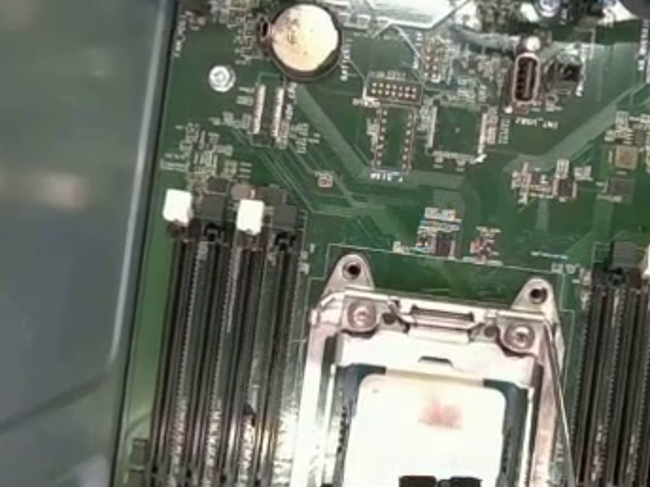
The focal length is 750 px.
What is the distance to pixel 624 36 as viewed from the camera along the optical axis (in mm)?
218

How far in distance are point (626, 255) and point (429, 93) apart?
7.5 cm

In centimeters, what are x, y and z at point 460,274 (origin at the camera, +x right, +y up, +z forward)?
(4.1, -0.9, 22.2)

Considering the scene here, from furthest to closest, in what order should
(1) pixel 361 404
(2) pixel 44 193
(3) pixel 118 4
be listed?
(1) pixel 361 404, (3) pixel 118 4, (2) pixel 44 193

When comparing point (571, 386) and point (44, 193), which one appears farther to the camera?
point (571, 386)

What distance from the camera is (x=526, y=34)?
220 millimetres

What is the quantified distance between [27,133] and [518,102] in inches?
5.16

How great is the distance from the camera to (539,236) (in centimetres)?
22.0

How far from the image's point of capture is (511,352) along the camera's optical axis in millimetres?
215

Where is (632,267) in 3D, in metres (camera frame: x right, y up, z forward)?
(0.088, -0.007, 0.207)

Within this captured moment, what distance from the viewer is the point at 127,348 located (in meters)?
0.230

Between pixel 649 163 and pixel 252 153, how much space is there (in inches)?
4.70

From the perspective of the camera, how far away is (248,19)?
0.745 feet

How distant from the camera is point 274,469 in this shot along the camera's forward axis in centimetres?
22.7

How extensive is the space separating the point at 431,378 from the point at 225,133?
0.311 ft

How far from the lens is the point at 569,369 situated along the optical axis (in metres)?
0.219

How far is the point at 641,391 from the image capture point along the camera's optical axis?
0.707 ft

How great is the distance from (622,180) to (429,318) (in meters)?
0.071

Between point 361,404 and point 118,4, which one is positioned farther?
point 361,404

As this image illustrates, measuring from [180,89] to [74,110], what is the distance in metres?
0.056

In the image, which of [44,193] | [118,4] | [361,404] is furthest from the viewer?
[361,404]

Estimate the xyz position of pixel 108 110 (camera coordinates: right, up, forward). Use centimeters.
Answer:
(-5.5, 3.4, 19.8)

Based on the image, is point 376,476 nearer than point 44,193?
No
